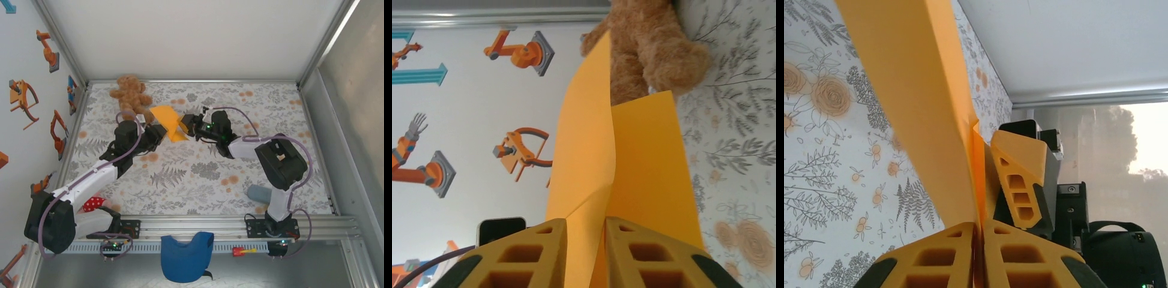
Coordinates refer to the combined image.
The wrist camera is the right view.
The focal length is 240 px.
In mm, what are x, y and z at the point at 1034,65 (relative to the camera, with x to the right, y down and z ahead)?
(189, -245, 729)

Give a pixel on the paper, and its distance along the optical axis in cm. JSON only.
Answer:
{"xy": [916, 108], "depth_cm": 9.3}

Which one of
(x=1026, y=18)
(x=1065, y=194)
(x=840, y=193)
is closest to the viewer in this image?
(x=1065, y=194)

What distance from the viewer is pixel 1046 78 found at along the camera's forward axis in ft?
2.59

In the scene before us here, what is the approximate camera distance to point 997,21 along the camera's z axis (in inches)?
22.87

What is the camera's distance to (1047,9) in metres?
0.53

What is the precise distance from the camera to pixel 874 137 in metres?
0.28

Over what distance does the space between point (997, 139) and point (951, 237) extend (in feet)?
0.25

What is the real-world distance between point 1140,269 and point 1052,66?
64.1 centimetres

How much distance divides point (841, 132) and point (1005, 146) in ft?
0.62

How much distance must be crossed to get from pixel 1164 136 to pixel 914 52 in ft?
2.91

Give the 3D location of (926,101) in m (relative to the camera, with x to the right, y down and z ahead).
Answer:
(-0.018, -0.016, 0.090)

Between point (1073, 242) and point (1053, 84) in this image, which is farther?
point (1053, 84)

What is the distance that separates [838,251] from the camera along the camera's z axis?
0.24 meters

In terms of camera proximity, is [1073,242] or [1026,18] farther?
[1026,18]

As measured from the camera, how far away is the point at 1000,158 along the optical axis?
14.0 cm

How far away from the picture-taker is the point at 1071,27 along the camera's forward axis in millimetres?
572

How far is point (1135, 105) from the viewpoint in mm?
781
